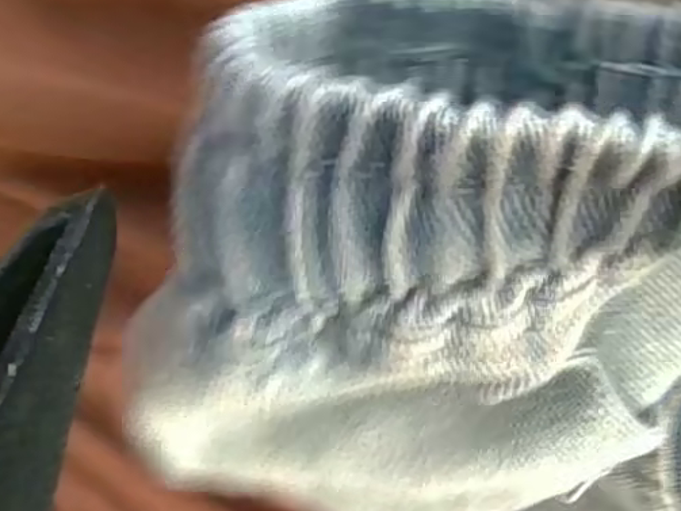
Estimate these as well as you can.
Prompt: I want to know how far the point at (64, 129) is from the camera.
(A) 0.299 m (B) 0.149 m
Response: A

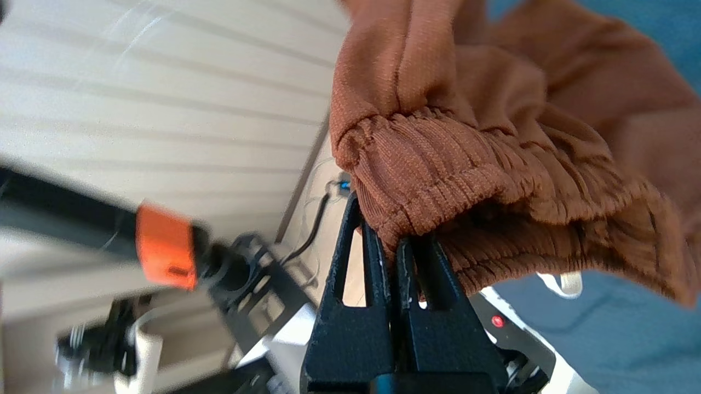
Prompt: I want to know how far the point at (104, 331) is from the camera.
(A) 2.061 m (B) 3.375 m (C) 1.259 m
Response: C

